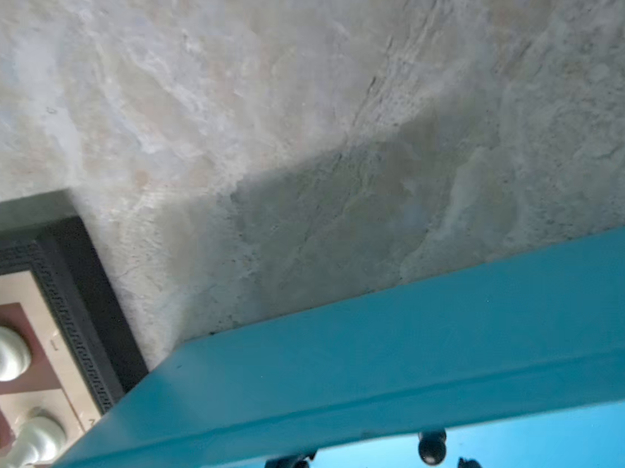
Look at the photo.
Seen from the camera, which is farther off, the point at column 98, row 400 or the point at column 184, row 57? the point at column 98, row 400
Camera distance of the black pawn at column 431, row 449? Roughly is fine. around 99 millimetres
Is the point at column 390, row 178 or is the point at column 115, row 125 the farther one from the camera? the point at column 115, row 125
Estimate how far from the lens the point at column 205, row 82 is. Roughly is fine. around 116 millimetres
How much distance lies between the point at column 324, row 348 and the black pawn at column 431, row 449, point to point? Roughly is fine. around 43 millimetres
